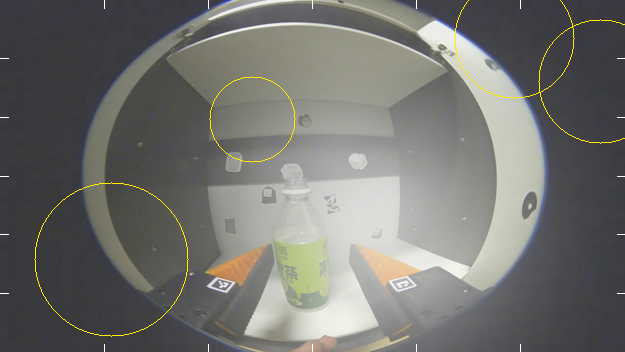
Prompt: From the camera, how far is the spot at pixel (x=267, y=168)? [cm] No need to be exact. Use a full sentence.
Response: From the lens, the spot at pixel (x=267, y=168) is about 32 centimetres away.

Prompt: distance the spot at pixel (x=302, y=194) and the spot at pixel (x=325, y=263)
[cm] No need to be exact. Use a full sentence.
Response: The segment joining the spot at pixel (x=302, y=194) and the spot at pixel (x=325, y=263) has a length of 9 centimetres.

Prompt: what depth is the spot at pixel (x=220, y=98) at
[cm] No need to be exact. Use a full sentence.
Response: Seen from the camera, the spot at pixel (x=220, y=98) lies at a depth of 27 centimetres.

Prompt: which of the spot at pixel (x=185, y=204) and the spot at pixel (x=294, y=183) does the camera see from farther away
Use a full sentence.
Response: Measured from the camera, the farther of the spot at pixel (x=185, y=204) and the spot at pixel (x=294, y=183) is the spot at pixel (x=185, y=204).

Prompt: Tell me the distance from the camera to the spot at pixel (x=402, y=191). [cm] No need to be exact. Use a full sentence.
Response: The camera depth at the spot at pixel (x=402, y=191) is 36 centimetres.

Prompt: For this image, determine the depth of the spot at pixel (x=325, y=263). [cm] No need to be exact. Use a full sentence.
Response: The image puts the spot at pixel (x=325, y=263) at a depth of 15 centimetres.

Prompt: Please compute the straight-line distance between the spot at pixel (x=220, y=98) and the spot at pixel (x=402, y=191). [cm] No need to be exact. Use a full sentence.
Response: The distance of the spot at pixel (x=220, y=98) from the spot at pixel (x=402, y=191) is about 52 centimetres.

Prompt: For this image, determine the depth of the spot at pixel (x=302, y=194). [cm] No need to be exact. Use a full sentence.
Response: The camera is separated from the spot at pixel (x=302, y=194) by 16 centimetres.

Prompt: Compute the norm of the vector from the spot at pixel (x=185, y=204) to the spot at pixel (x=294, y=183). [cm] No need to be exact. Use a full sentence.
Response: The spot at pixel (x=294, y=183) lies at a distance from the spot at pixel (x=185, y=204) of about 22 centimetres.

